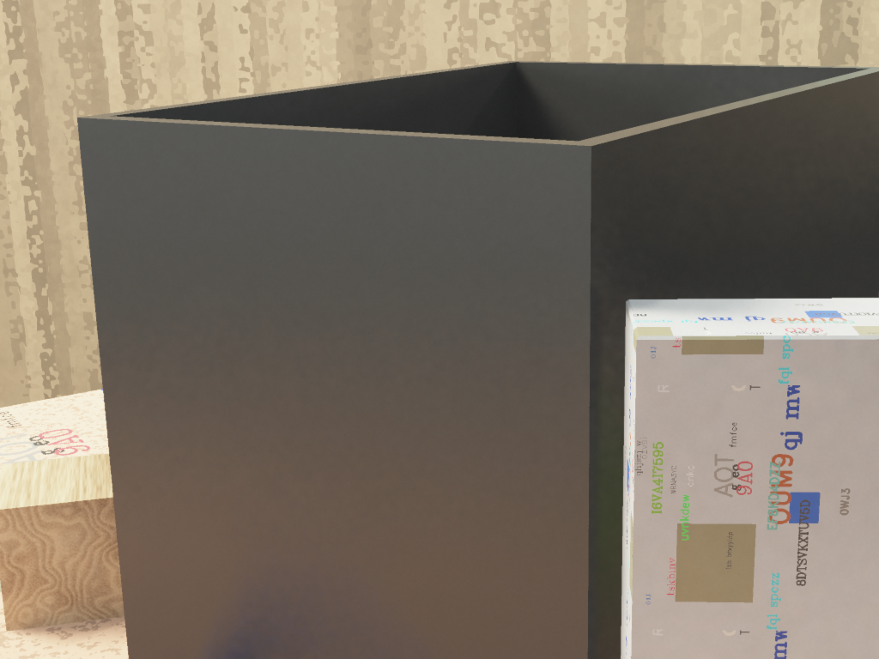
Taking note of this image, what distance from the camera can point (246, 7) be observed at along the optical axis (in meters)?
3.00

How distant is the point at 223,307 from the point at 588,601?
155 millimetres

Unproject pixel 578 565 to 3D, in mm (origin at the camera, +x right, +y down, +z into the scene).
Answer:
(41, 69, 384)

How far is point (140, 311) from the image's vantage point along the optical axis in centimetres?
46.2

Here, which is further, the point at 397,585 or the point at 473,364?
the point at 397,585

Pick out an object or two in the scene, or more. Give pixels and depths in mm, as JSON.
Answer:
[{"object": "block", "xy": [58, 542], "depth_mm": 552}]

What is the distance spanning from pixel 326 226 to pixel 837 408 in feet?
0.54

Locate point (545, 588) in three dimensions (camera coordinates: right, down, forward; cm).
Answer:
(3.2, 7.8, 39.3)

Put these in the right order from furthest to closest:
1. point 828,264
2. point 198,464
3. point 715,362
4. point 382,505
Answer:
point 828,264 > point 198,464 > point 382,505 > point 715,362

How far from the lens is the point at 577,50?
2882 millimetres

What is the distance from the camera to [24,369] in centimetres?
335.7

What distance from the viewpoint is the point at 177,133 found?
43.3 centimetres

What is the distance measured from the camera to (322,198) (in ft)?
1.33

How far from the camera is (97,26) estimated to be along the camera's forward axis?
121.23 inches

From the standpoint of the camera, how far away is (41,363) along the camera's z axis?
334.3 cm

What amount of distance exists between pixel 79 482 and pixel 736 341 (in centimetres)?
33.9

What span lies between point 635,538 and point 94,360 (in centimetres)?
310.6

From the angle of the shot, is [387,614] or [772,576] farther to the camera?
[387,614]
